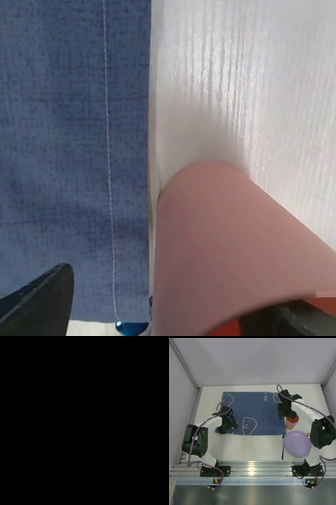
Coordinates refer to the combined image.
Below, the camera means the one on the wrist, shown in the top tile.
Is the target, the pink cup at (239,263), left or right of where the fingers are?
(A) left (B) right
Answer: B
